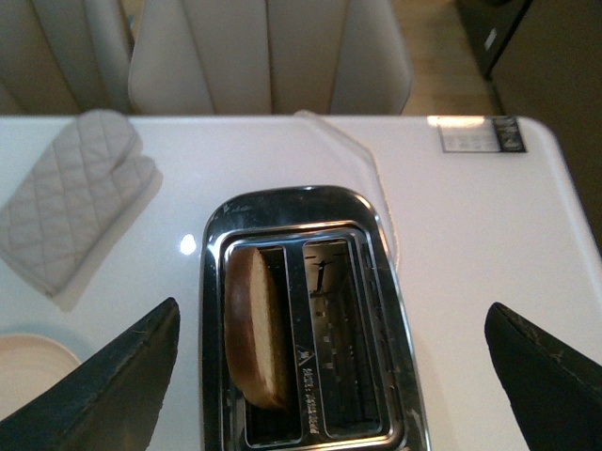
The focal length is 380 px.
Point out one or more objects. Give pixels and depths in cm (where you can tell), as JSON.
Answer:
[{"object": "bread", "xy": [252, 324], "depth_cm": 21.0}, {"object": "thin clear mat", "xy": [376, 193]}, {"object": "toaster", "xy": [306, 212], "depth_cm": 31.4}]

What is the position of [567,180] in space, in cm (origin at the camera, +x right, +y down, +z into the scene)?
(40.9, -7.5, 56.9)

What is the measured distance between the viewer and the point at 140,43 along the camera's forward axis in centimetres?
60.7

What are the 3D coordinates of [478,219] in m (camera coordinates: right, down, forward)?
(0.255, -0.015, 0.536)

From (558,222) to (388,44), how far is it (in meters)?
0.38

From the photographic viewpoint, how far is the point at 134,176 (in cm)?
52.9

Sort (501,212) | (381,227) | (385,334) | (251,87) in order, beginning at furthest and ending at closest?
(251,87), (501,212), (381,227), (385,334)

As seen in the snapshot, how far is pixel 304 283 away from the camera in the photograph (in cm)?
29.1

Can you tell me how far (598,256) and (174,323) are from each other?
24.19 inches

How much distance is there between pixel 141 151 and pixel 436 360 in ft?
1.68

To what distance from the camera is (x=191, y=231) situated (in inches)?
20.49

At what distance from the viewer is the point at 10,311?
1.527 feet

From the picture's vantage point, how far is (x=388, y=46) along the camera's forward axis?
62.0 centimetres

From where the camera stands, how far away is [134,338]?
8.1cm

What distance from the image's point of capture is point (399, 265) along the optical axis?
1.645 feet

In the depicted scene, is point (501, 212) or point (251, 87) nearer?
point (501, 212)

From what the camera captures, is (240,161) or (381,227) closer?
(381,227)

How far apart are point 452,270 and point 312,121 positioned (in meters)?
0.32
